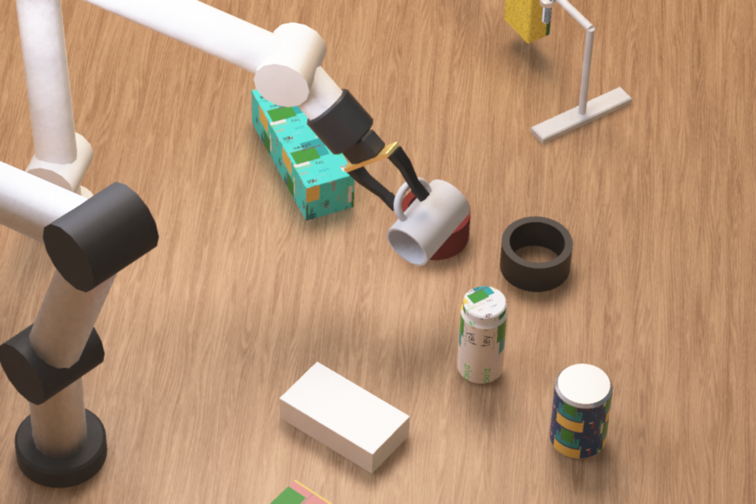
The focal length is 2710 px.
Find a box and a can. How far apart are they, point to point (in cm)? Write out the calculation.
Box: at (344, 416), depth ≈ 347.9 cm
Can: at (580, 410), depth ≈ 341.6 cm
Offset across the image ≈ 29.9 cm
Depth offset = 347.9 - 341.6 = 6.3 cm
Straight-line distance = √(offset across the image² + depth offset²) = √(29.9² + 6.3²) = 30.6 cm
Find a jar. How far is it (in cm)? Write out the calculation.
Pixel: (482, 335)
Edges: (459, 332), (505, 336)
Span in the image = √((505 - 459)² + (336 - 332)²) = 46 px
True span ≈ 6.0 cm
Depth = focal length · true span / span in the image = 2710 · 6.0 / 46 = 353.5 cm
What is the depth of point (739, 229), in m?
3.776
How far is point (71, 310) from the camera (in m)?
3.153
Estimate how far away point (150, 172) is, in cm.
383.0
